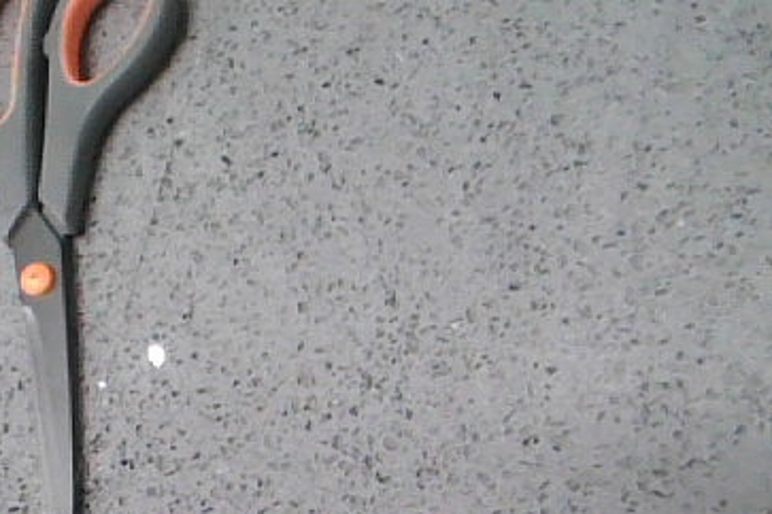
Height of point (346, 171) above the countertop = 0 centimeters
